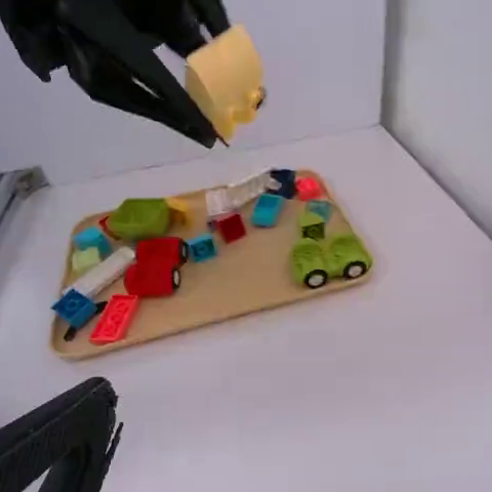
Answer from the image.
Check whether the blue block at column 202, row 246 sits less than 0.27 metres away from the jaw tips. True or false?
false

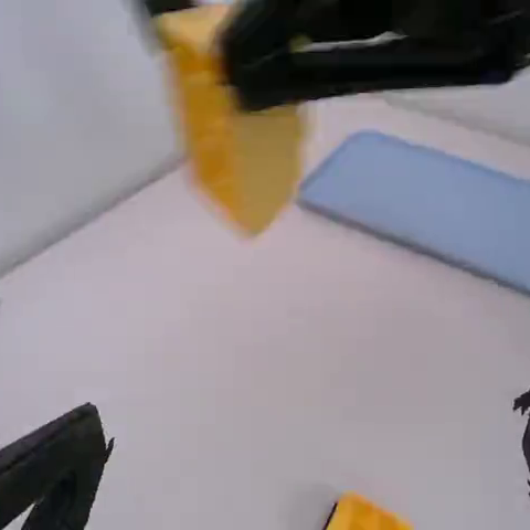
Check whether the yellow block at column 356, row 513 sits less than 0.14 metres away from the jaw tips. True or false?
false

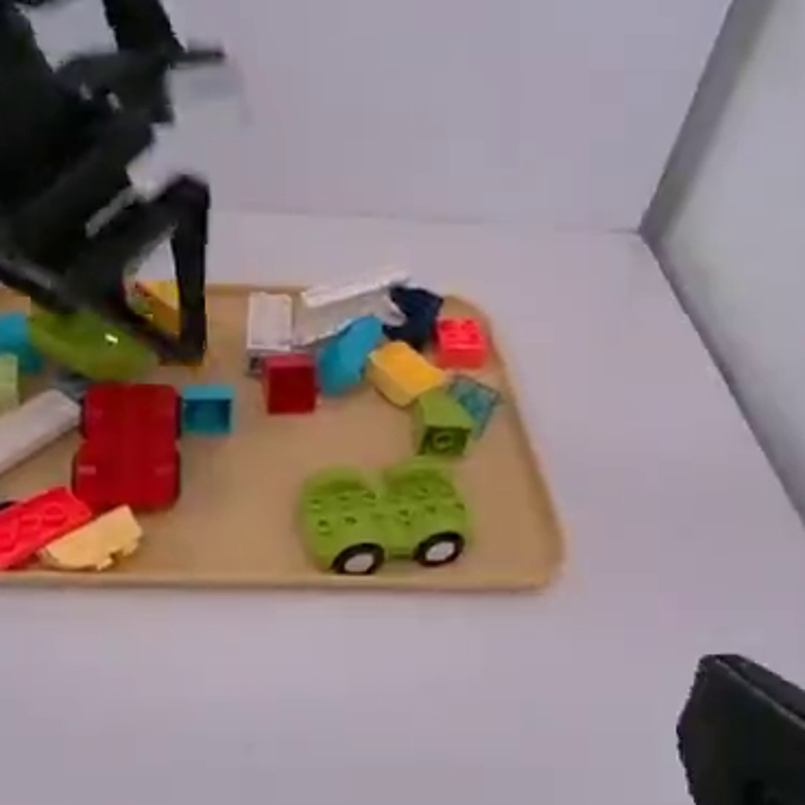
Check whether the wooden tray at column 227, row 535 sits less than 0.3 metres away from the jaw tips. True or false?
false

